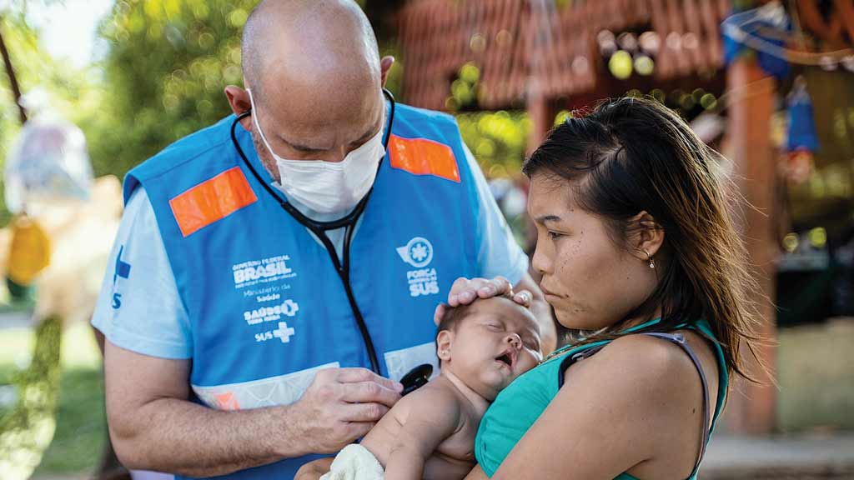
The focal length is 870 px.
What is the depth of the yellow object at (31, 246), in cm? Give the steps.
Edges: (32, 218), (23, 286)
Real size: about 32.5 cm
Size in pixels = sqrt((32 - 23)^2 + (286 - 218)^2) = 69 px
Depth = focal length * real size / size in pixels = 870 * 32.5 / 69 = 409.8 cm
